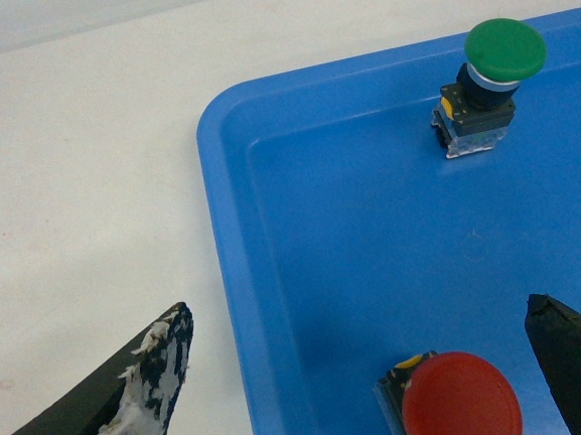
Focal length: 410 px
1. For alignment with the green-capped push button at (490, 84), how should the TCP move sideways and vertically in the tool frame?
right by 69 millimetres and up by 30 millimetres
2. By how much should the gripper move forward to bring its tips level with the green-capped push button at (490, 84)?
approximately 127 millimetres
